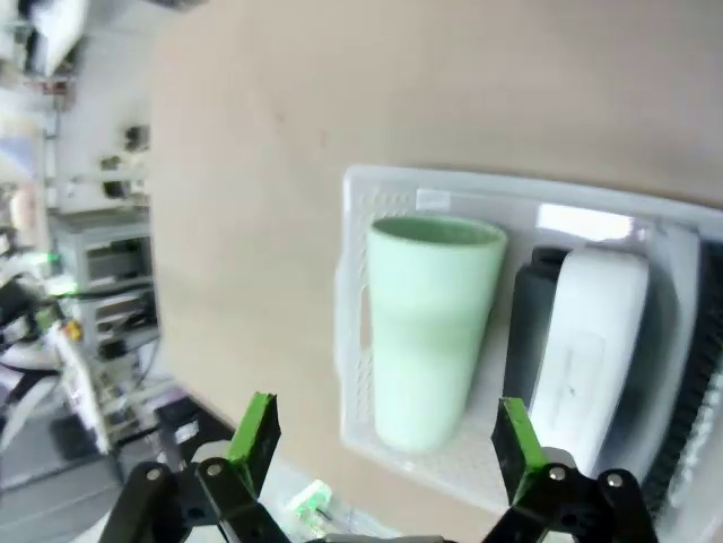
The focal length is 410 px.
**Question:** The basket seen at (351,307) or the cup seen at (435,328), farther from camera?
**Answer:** basket

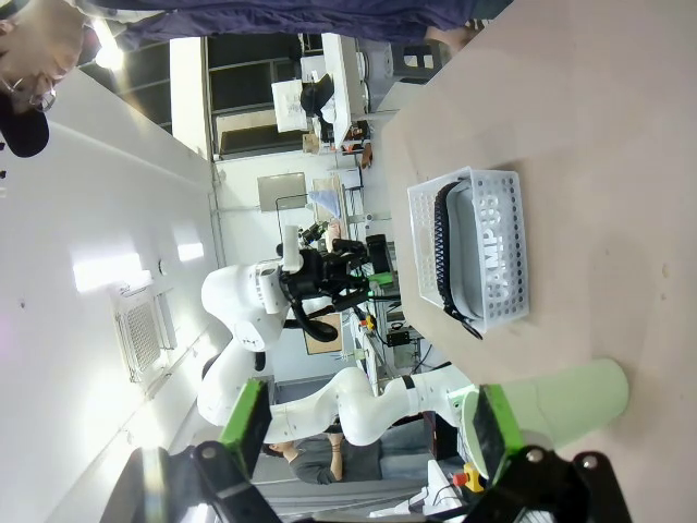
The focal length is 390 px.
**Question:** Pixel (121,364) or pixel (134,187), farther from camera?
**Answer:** pixel (134,187)

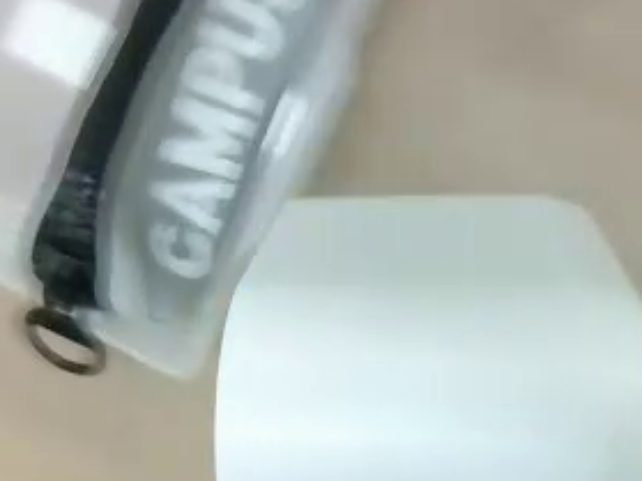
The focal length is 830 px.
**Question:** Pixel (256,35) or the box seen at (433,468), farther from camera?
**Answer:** pixel (256,35)

